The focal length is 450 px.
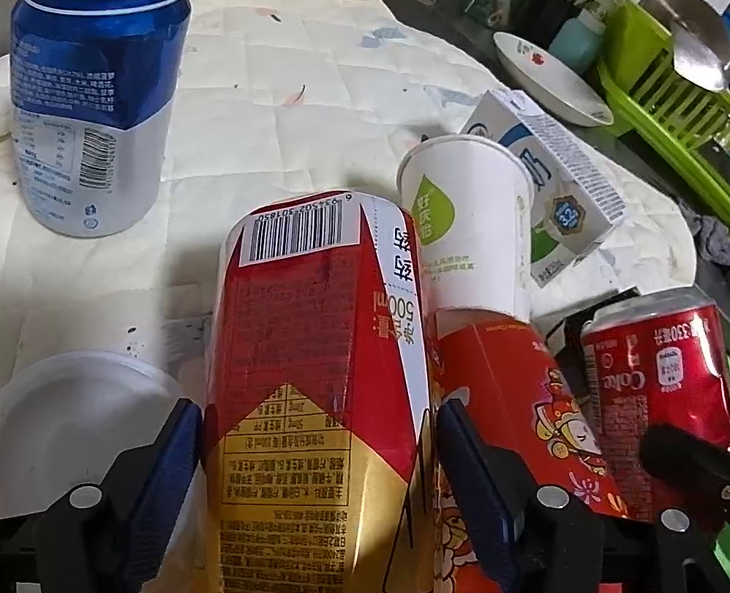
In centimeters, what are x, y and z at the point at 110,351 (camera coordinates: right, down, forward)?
(-9.3, 2.1, 14.7)

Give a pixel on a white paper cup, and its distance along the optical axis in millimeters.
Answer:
[470,214], 178 millimeters

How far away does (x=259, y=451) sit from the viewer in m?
0.096

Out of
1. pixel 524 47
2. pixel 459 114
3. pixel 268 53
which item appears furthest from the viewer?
pixel 524 47

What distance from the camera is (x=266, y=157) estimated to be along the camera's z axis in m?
0.234

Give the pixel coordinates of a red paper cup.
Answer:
(527,426)

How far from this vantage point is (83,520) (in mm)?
62

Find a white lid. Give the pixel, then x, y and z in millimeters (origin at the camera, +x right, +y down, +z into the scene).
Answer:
(74, 412), at (-99, 41, 128)

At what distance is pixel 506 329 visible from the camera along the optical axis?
153mm

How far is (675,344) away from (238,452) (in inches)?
6.43

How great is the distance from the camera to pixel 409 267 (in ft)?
0.397

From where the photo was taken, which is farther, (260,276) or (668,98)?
(668,98)

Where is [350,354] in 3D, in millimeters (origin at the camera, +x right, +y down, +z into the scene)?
(-3, 13, 102)

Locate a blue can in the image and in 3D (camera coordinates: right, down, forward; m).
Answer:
(96,89), at (-0.083, -0.066, 0.113)

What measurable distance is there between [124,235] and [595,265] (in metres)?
0.301

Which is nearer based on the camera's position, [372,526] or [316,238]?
[372,526]

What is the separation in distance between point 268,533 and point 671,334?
162 mm

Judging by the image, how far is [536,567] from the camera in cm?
6.4

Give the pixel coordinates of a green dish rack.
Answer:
(695, 111)

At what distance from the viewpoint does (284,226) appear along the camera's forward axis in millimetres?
124

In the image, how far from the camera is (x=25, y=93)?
10.9cm

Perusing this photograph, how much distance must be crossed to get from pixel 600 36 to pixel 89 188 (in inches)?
26.89
